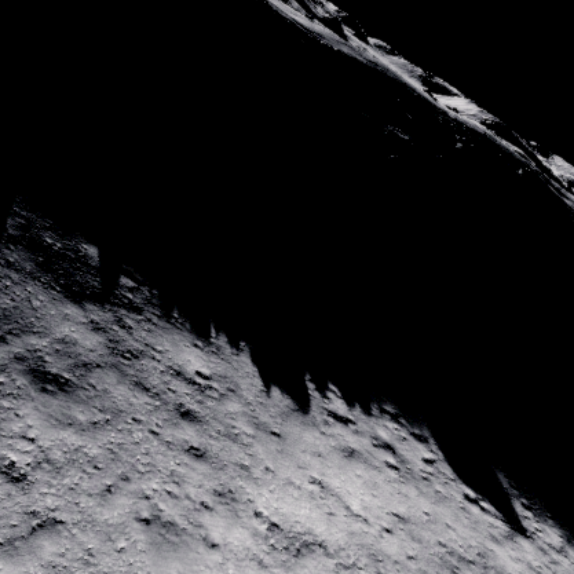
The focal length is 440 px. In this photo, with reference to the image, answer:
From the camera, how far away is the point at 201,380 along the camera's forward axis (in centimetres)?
1220

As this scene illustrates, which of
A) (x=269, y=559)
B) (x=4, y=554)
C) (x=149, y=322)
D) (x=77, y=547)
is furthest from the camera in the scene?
(x=149, y=322)

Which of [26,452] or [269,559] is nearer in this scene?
[26,452]

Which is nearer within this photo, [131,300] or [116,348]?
[116,348]

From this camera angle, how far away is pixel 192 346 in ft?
42.2

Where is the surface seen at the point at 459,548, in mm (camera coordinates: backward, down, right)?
(-13918, 7864, 5073)

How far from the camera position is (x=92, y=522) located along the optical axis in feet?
26.8

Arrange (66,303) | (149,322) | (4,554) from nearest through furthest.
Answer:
(4,554) < (66,303) < (149,322)

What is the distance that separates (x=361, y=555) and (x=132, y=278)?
31.8ft

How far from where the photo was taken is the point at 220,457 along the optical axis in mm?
10937

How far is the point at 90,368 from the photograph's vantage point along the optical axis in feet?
33.8

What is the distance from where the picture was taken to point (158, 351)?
11920 millimetres

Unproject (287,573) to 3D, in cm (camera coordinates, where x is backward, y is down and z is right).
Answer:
(-988, 629, -6)

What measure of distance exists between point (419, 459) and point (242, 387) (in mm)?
7272

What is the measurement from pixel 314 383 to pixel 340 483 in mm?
3428

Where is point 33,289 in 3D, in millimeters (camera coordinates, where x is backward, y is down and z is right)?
(-10647, 95, -6426)

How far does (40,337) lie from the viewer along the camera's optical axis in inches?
393

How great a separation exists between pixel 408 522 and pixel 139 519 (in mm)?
8190

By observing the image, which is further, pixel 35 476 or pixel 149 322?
pixel 149 322

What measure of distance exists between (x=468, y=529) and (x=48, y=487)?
1294cm

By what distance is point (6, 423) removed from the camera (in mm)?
8328

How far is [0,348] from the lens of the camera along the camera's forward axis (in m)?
9.23

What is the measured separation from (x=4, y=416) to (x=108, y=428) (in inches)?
82.1
